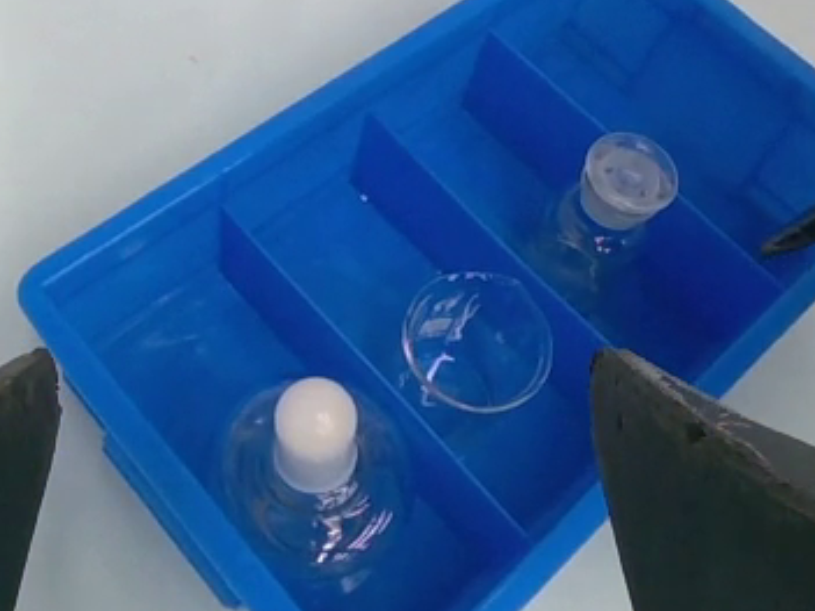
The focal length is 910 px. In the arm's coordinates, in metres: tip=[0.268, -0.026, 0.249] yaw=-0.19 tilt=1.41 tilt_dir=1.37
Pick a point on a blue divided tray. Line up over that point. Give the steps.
Blue divided tray: pixel (182, 305)
Where the gripper would land: (280, 575)
Error right in the image ≈ -0.045 m
Error up in the image ≈ 0.132 m
Image right, in the arm's axes = (cos(yaw), sin(yaw)) = (cos(-0.19), sin(-0.19)) = (0.982, -0.189)
Image up, in the arm's axes = (-sin(yaw), cos(yaw)) = (0.189, 0.982)
Move = error right · image right + error up · image up = -0.045 · (0.982, -0.189) + 0.132 · (0.189, 0.982) = (-0.019, 0.138) m
New position = tip + move = (0.268, -0.026) + (-0.019, 0.138) = (0.249, 0.112) m
Distance to move = √((-0.019)² + 0.138²) = 0.139 m
Lined up to begin with (within 0.02 m)? 0.139 ≥ 0.02, so no
